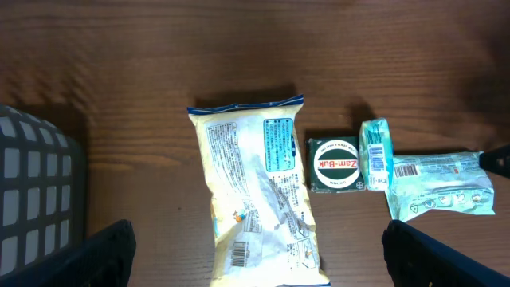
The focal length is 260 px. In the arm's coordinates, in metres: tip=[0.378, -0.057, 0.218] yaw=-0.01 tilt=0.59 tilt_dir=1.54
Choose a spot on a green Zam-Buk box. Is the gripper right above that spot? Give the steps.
Green Zam-Buk box: at (335, 174)
Going straight down, the gripper lands at: (253, 198)
Gap right in the image ≈ 0.095 m
Gap up in the image ≈ 0.026 m
Image right, in the arm's axes = (cos(yaw), sin(yaw)) = (cos(-0.01), sin(-0.01)) = (1.000, -0.010)
Image up, in the arm's axes = (-sin(yaw), cos(yaw)) = (0.010, 1.000)
Move = gap right × image right + gap up × image up = 0.095 × (1.000, -0.010) + 0.026 × (0.010, 1.000) = (0.095, 0.025) m
Goal = tip + move = (0.378, -0.057) + (0.095, 0.025) = (0.473, -0.032) m
Distance to move = √(0.095² + 0.025²) = 0.098 m
Lined up (within 0.02 m)? 0.098 ≥ 0.02, so no
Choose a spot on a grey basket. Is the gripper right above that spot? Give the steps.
Grey basket: at (43, 164)
Going straight down, the gripper lands at: (253, 198)
Gap right in the image ≈ -0.192 m
Gap up in the image ≈ 0.031 m
Image right, in the arm's axes = (cos(yaw), sin(yaw)) = (cos(-0.01), sin(-0.01)) = (1.000, -0.010)
Image up, in the arm's axes = (-sin(yaw), cos(yaw)) = (0.010, 1.000)
Move = gap right × image right + gap up × image up = -0.192 × (1.000, -0.010) + 0.031 × (0.010, 1.000) = (-0.192, 0.033) m
Goal = tip + move = (0.378, -0.057) + (-0.192, 0.033) = (0.186, -0.024) m
Distance to move = √((-0.192)² + 0.033²) = 0.195 m
Lined up (within 0.02 m)? 0.195 ≥ 0.02, so no
